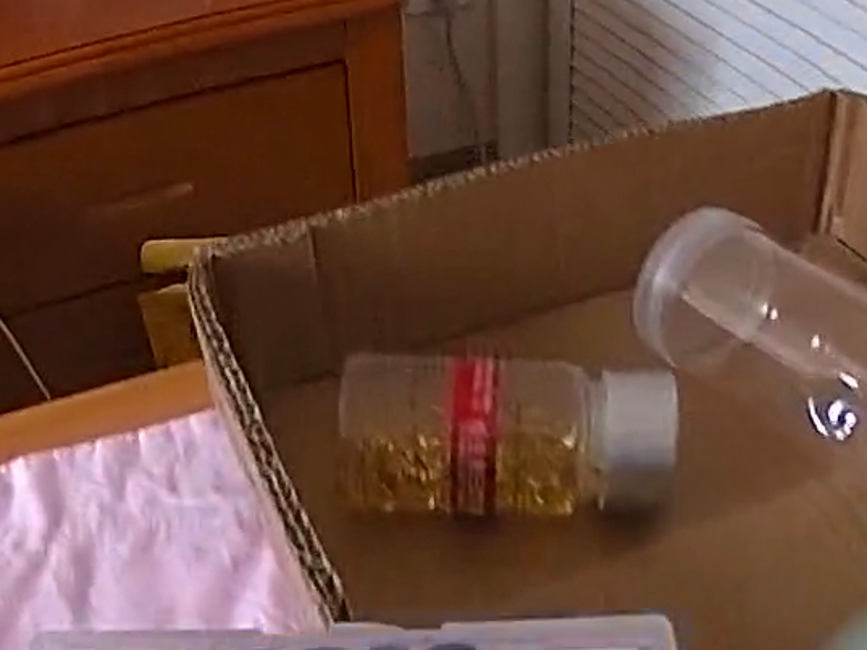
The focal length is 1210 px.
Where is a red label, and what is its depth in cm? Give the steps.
Location: (477, 378)
Edges: (474, 357), (474, 516)
Span in pixels = 516 − 357 = 159 px
True span ≈ 4.2 cm
Depth = focal length × true span / span in pixels = 1210 × 4.2 / 159 = 32.0 cm
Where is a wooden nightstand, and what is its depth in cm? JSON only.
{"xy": [126, 94], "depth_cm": 82.6}
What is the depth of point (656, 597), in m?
0.310
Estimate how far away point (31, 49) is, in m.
0.802
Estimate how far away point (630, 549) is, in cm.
32.3
